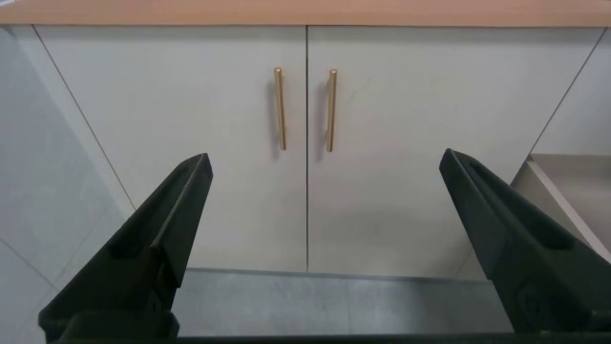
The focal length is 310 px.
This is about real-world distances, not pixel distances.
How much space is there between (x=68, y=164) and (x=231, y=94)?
0.326 m

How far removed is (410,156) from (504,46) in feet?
0.681

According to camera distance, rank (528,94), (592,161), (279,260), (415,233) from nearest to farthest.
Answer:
(528,94), (592,161), (415,233), (279,260)

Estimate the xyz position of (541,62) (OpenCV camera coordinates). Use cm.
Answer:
(32.4, -15.2, 42.0)

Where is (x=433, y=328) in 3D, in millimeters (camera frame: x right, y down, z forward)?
(339, 401, 807)

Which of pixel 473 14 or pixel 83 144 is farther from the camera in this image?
pixel 83 144

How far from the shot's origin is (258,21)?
1.287 ft

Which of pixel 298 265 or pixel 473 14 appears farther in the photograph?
pixel 298 265

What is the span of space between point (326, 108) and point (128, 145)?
0.363 meters

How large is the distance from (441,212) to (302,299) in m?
0.447

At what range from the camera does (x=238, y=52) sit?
429 millimetres

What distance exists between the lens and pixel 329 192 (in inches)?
24.19

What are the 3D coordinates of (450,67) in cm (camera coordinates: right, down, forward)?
(20.2, -14.9, 43.0)

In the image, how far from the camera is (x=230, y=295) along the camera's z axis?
86.2cm

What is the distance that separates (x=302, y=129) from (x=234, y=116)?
0.365 ft

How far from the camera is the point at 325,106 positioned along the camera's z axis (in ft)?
1.582

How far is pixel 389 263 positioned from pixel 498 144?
39.2 cm

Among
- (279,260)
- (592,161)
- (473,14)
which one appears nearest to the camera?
(473,14)

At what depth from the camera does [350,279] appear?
89.0 centimetres

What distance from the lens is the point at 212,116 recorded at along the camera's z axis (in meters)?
0.505

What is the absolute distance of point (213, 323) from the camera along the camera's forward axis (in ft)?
2.681

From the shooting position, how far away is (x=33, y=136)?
47.6cm
